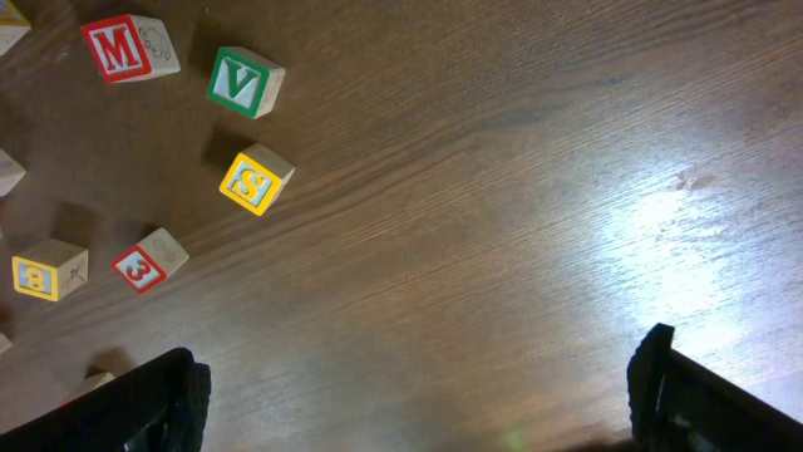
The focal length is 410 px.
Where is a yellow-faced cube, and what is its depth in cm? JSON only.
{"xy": [260, 171], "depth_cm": 24.8}
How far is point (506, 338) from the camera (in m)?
0.328
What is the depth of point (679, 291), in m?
0.306
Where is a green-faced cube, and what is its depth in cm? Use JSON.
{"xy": [246, 75], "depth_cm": 22.6}
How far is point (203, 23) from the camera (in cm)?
24.3
